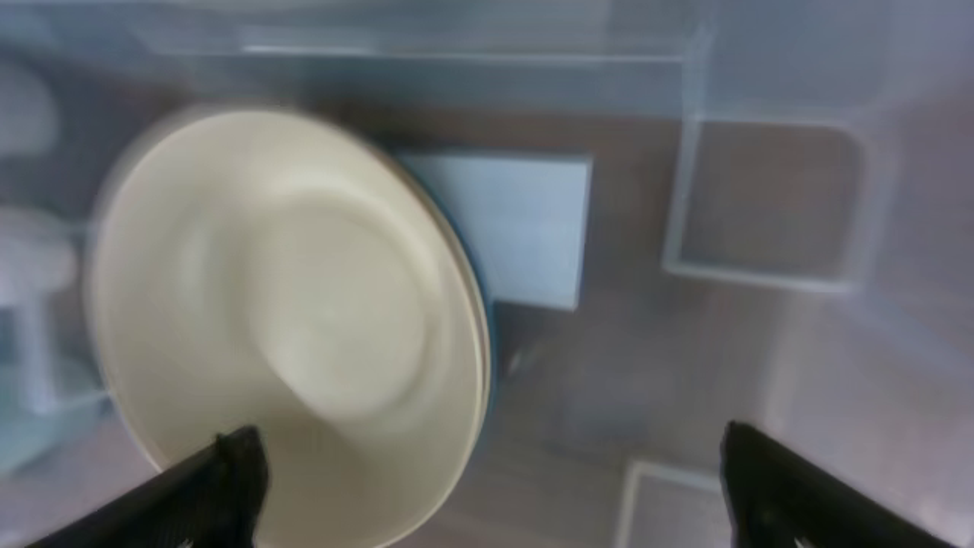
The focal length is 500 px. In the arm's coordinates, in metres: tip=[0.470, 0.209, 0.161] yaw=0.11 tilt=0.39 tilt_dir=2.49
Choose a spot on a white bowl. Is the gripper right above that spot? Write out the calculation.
White bowl: at (285, 306)
Going straight down, the gripper lands at: (577, 292)
Offset right in the picture ≈ -0.158 m
Offset up in the picture ≈ -0.014 m
Picture right, in the arm's axes = (cos(yaw), sin(yaw)) = (cos(0.11), sin(0.11)) = (0.994, 0.110)
Picture up, in the arm's axes = (-sin(yaw), cos(yaw)) = (-0.110, 0.994)
Move = offset right · picture right + offset up · picture up = -0.158 · (0.994, 0.110) + (-0.014) · (-0.110, 0.994) = (-0.156, -0.031) m
Goal = tip + move = (0.470, 0.209) + (-0.156, -0.031) = (0.314, 0.178) m
Distance to move = √((-0.156)² + (-0.031)²) = 0.159 m
Lined up (within 0.02 m)? 0.159 ≥ 0.02, so no
